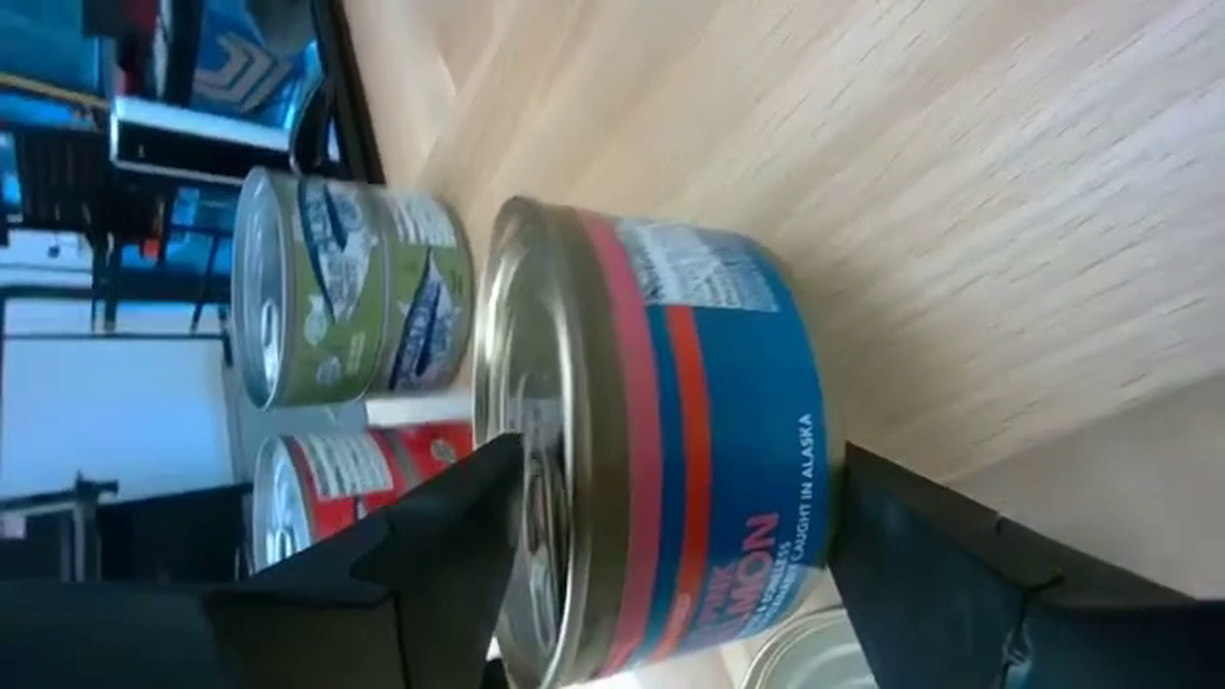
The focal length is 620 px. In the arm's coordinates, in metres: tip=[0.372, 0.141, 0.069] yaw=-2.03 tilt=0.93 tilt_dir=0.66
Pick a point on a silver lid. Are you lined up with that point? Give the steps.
Silver lid: pixel (527, 414)
Spot straight below the gripper: (790, 441)
Offset right in the image ≈ -0.015 m
Offset up in the image ≈ 0.008 m
Image right, in the arm's axes = (cos(yaw), sin(yaw)) = (cos(-2.03), sin(-2.03)) = (-0.443, -0.896)
Image up, in the arm's axes = (-sin(yaw), cos(yaw)) = (0.896, -0.443)
Move = offset right × image right + offset up × image up = -0.015 × (-0.443, -0.896) + 0.008 × (0.896, -0.443) = (0.014, 0.010) m
New position = tip + move = (0.372, 0.141) + (0.014, 0.010) = (0.386, 0.151) m
Length of the move = √(0.014² + 0.010²) = 0.017 m
Lined up (within 0.02 m)? 0.017 < 0.02, so yes
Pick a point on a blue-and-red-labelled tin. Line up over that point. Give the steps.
Blue-and-red-labelled tin: pixel (668, 441)
Spot straight below the gripper: (790, 441)
Offset right in the image ≈ 0.019 m, ignoring height (the point only appears left of the landing spot because of the viewpoint)
Offset up in the image ≈ 0.007 m
Image right, in the arm's axes = (cos(yaw), sin(yaw)) = (cos(-2.03), sin(-2.03)) = (-0.443, -0.896)
Image up, in the arm's axes = (-sin(yaw), cos(yaw)) = (0.896, -0.443)
Move = offset right × image right + offset up × image up = 0.019 × (-0.443, -0.896) + 0.007 × (0.896, -0.443) = (-0.002, -0.020) m
New position = tip + move = (0.372, 0.141) + (-0.002, -0.020) = (0.370, 0.121) m
Length of the move = √((-0.002)² + (-0.020)²) = 0.02010 m
Lined up before the move (within 0.02 m)? 0.02010 ≥ 0.02, so no
